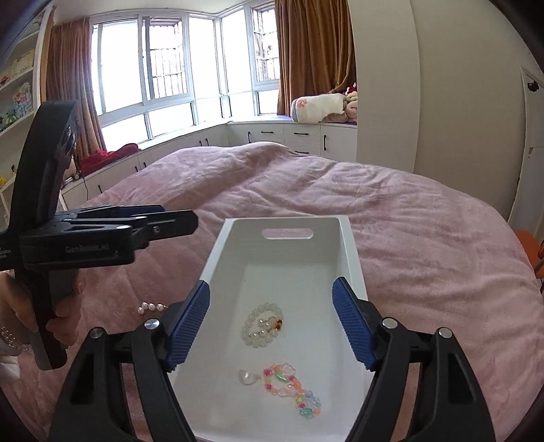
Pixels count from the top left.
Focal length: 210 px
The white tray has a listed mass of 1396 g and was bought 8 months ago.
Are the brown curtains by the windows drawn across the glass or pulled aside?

The brown curtains are pulled aside.

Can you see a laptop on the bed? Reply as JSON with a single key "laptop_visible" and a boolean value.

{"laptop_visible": false}

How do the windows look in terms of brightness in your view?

The windows look very bright and mostly washed out by the daylight outside.

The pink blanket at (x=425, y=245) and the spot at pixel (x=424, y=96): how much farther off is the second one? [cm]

Roughly 41.9 centimetres.

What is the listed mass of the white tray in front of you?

The white tray's listed mass is 1396 g.

